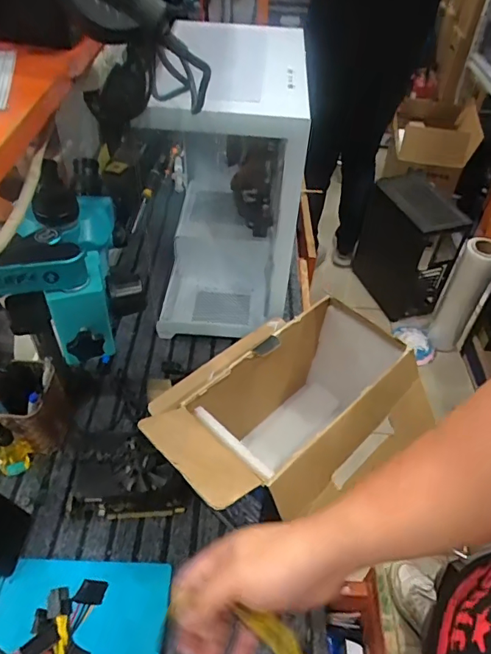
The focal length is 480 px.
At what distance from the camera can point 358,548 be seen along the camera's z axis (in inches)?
14.27

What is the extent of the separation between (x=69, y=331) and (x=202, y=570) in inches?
10.90

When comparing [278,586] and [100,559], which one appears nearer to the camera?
[278,586]

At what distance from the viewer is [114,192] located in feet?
3.52

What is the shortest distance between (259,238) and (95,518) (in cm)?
52.3

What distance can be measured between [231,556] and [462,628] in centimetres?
17.5

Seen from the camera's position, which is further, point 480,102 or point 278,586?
point 480,102

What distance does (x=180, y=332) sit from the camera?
835 mm

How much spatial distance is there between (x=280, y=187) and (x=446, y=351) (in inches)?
59.60

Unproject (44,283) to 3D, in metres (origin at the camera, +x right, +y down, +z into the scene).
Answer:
(-0.199, -0.043, 0.472)

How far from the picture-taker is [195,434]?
490mm

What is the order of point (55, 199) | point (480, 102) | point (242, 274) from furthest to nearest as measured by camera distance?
point (480, 102) > point (242, 274) > point (55, 199)

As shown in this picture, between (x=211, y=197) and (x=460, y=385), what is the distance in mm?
1382

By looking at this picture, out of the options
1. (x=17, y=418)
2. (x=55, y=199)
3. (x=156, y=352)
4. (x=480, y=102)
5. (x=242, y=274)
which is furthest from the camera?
(x=480, y=102)

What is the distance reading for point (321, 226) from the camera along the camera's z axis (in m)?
2.16

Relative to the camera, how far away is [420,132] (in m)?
1.98

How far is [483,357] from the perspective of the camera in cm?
183.9

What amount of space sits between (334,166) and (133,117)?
1.88 m

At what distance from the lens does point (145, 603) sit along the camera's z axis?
0.57 metres

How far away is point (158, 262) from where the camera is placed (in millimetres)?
1058

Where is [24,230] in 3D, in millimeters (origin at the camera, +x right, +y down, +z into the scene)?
(-274, -119, 590)

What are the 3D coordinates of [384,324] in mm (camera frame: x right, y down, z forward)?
(591, -9, 2036)

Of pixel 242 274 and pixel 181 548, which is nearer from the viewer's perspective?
pixel 181 548
